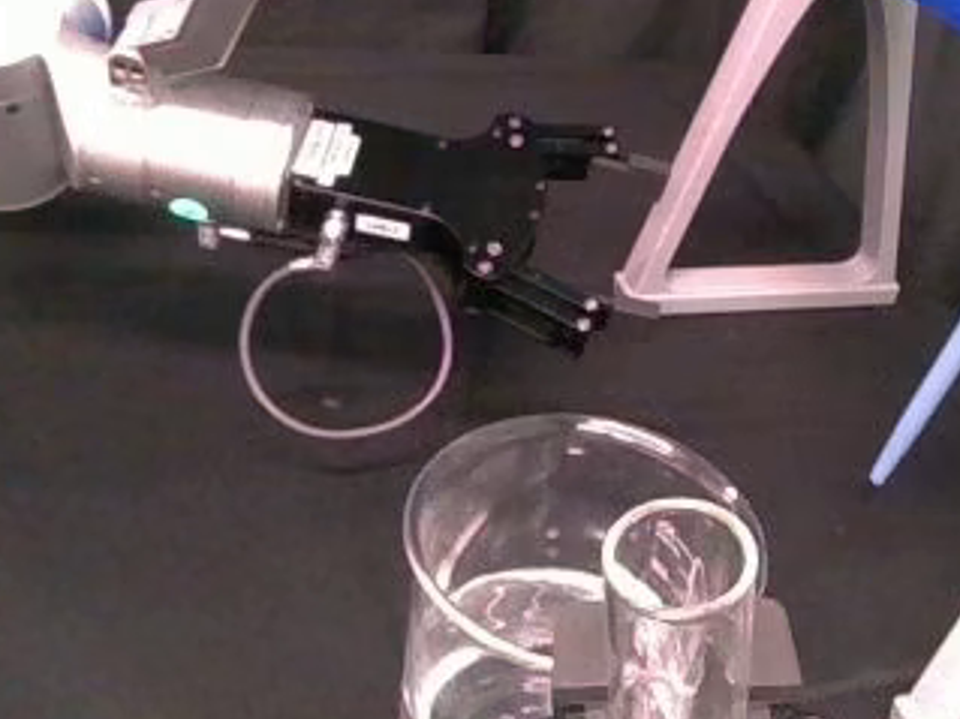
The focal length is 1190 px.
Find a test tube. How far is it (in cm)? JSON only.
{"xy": [681, 555], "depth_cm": 14.3}
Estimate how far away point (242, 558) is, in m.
0.446
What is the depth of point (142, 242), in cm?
62.1
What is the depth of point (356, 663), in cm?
41.3
